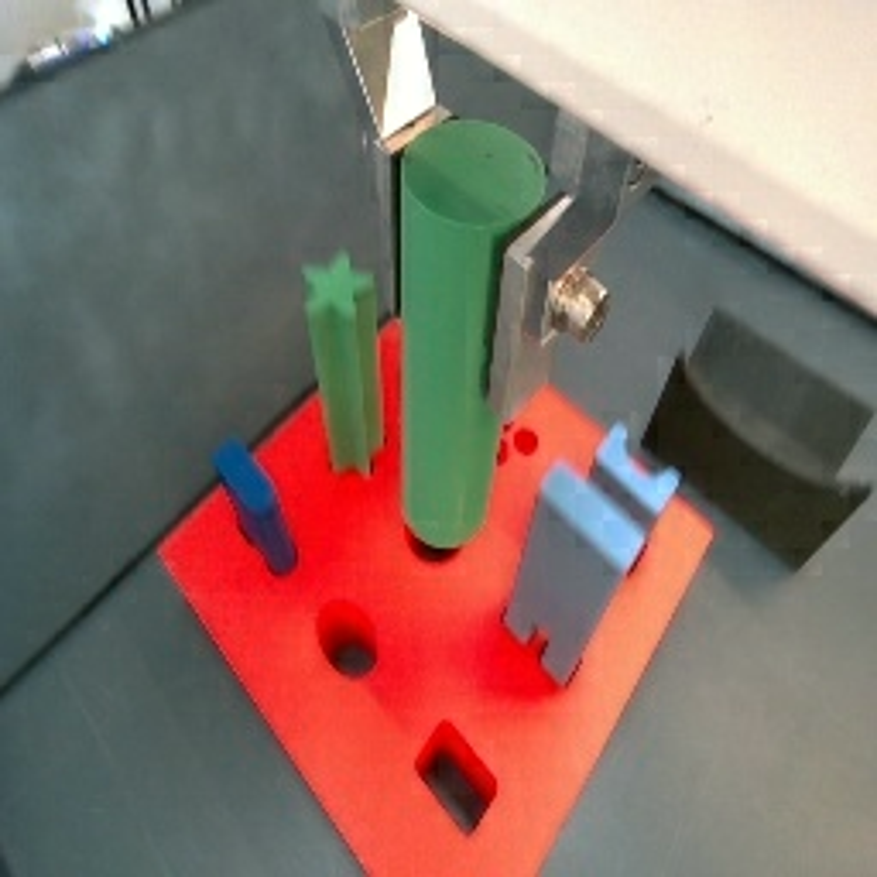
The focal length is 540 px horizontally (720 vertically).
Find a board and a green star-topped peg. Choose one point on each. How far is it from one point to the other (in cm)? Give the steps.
Board: at (327, 703), depth ≈ 26.7 cm
Green star-topped peg: at (337, 375), depth ≈ 28.1 cm
Gap across the image ≈ 12.4 cm
Depth gap = 28.1 − 26.7 = 1.4 cm
Total distance = √(gap across the image² + depth gap²) = √(12.4² + 1.4²) = 12.5 cm
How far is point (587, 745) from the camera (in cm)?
26.0
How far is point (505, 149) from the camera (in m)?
0.133
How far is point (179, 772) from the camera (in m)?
0.297
